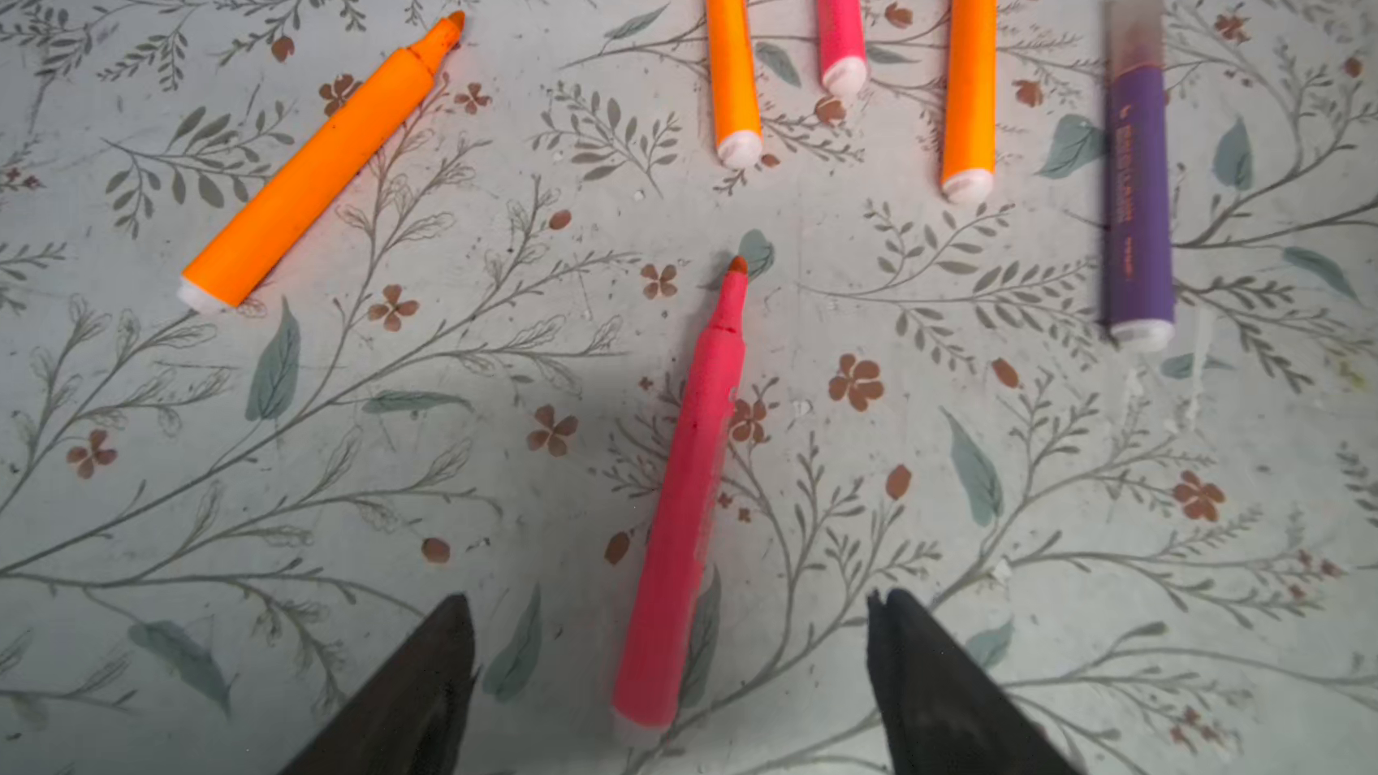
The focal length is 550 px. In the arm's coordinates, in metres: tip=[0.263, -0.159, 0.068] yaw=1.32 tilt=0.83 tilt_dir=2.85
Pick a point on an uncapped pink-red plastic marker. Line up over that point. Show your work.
Uncapped pink-red plastic marker: at (691, 465)
Spot straight below the gripper: (662, 597)
Offset right in the image ≈ 0.008 m
Offset up in the image ≈ 0.031 m
Image right, in the arm's axes = (cos(yaw), sin(yaw)) = (cos(1.32), sin(1.32)) = (0.248, 0.969)
Image up, in the arm's axes = (-sin(yaw), cos(yaw)) = (-0.969, 0.248)
Move = offset right × image right + offset up × image up = 0.008 × (0.248, 0.969) + 0.031 × (-0.969, 0.248) = (-0.028, 0.015) m
Target = tip + move = (0.263, -0.159) + (-0.028, 0.015) = (0.235, -0.144) m
Distance to move = √((-0.028)² + 0.015²) = 0.032 m
Lined up already (within 0.02 m)? 0.032 ≥ 0.02, so no
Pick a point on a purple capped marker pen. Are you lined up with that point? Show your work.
Purple capped marker pen: at (1138, 192)
Spot straight below the gripper: (662, 597)
Offset right in the image ≈ 0.157 m
Offset up in the image ≈ 0.112 m
Image right, in the arm's axes = (cos(yaw), sin(yaw)) = (cos(1.32), sin(1.32)) = (0.248, 0.969)
Image up, in the arm's axes = (-sin(yaw), cos(yaw)) = (-0.969, 0.248)
Move = offset right × image right + offset up × image up = 0.157 × (0.248, 0.969) + 0.112 × (-0.969, 0.248) = (-0.070, 0.180) m
Target = tip + move = (0.263, -0.159) + (-0.070, 0.180) = (0.193, 0.021) m
Distance to move = √((-0.070)² + 0.180²) = 0.193 m
Lined up (within 0.02 m)? 0.193 ≥ 0.02, so no
